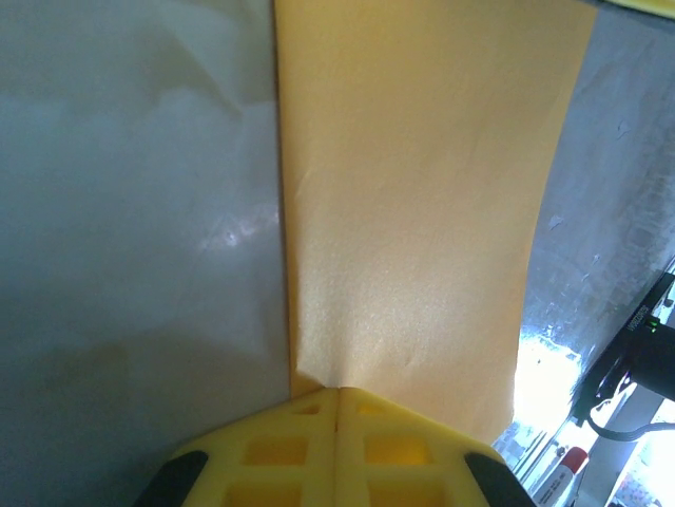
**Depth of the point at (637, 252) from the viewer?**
That's 0.273 m.

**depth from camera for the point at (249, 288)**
I'd say 0.064 m.

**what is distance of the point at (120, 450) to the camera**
Estimated at 0.059 m.

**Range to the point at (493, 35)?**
I'd estimate 0.080 m.

